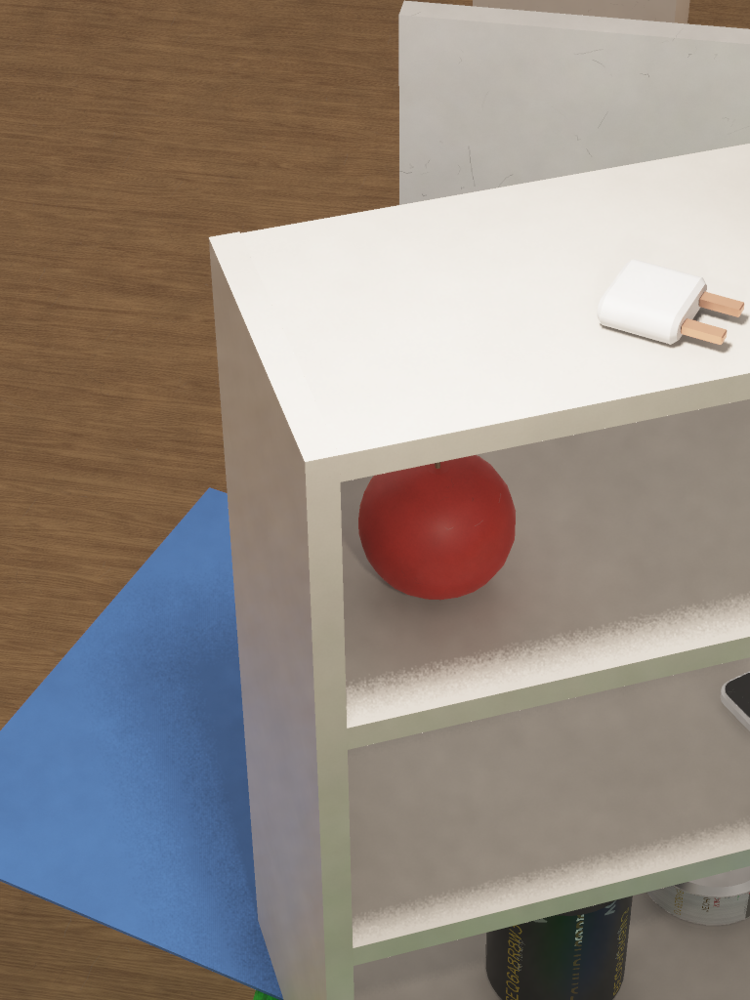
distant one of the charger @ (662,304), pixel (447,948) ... pixel (447,948)
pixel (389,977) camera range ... 1.29 m
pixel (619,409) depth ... 0.92 m
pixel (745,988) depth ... 1.28 m
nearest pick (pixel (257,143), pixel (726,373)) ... pixel (726,373)
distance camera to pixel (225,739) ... 1.45 m
